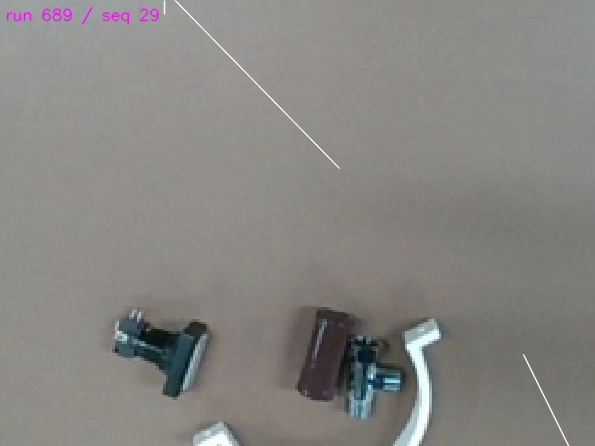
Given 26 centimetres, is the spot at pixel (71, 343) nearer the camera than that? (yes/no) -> No.
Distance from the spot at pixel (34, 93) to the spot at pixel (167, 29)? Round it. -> 11 centimetres.
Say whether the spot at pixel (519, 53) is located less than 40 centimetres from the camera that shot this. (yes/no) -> No.
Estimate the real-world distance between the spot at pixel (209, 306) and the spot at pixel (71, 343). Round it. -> 11 centimetres.
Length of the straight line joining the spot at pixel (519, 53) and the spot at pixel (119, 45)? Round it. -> 28 centimetres.
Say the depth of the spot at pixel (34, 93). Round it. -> 59 centimetres.
